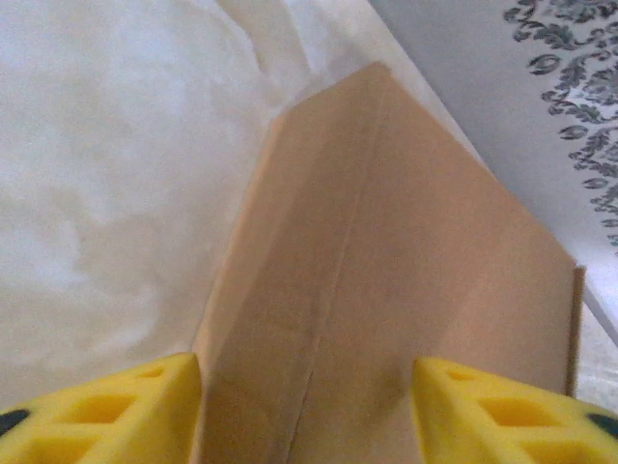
the spot at pixel (246,331) distance from lens: 9cm.
the spot at pixel (420,34) distance from lens: 20cm.
the spot at pixel (603,349) distance from lens: 44cm.
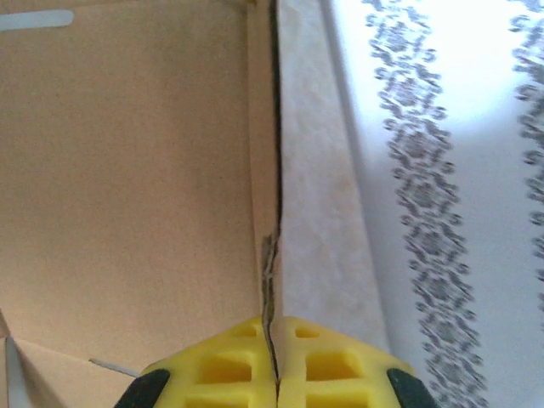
the spot at pixel (376,245) distance from lens: 44cm.
the spot at pixel (433,93) distance from lens: 35cm.
the spot at pixel (416,150) distance from lens: 38cm.
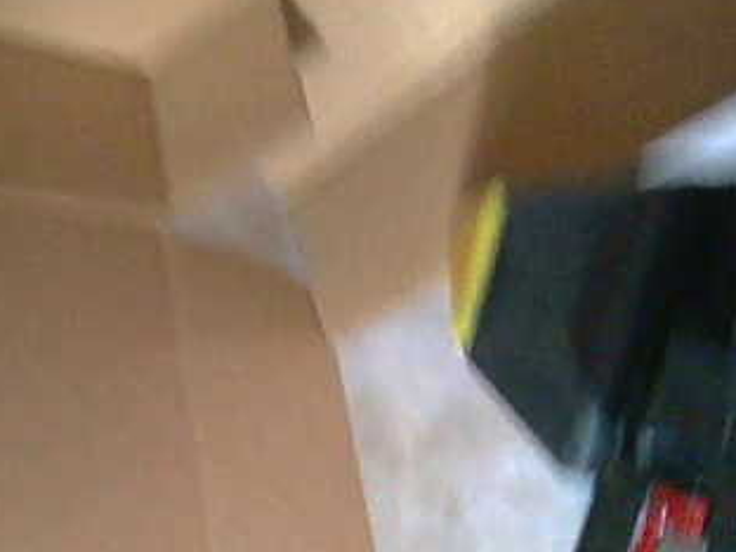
the spot at pixel (270,270) distance from lens: 27cm.
the spot at pixel (227,232) distance from lens: 26cm.
the spot at pixel (38,520) distance from lens: 20cm.
